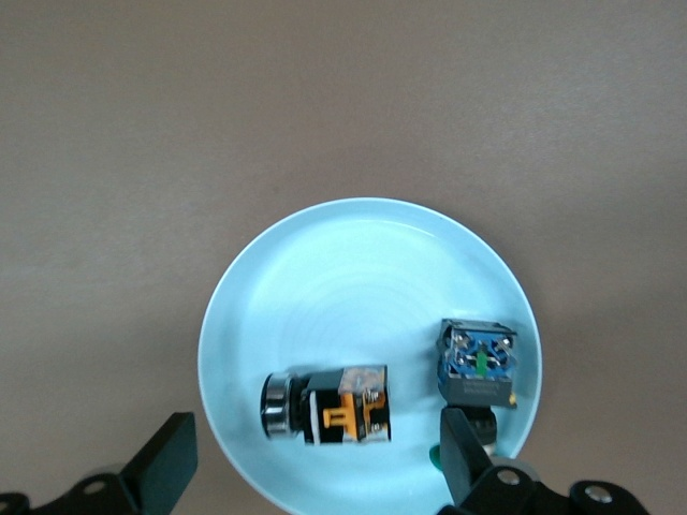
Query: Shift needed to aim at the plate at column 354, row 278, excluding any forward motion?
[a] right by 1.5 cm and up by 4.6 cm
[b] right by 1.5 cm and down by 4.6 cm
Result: a
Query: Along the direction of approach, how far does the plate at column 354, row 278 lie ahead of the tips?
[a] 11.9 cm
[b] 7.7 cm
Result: b
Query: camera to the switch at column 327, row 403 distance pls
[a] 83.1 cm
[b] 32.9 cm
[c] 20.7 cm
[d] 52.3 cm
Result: c
